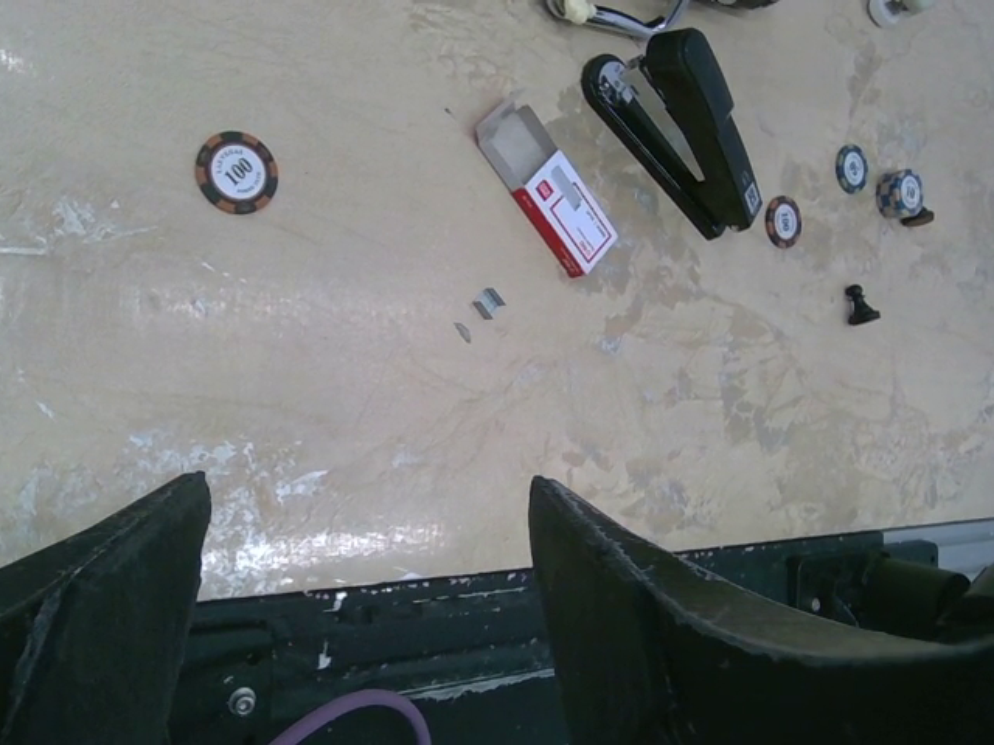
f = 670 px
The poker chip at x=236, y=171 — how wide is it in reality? ~1.5 inches.
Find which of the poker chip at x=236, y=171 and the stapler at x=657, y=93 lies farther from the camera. The stapler.
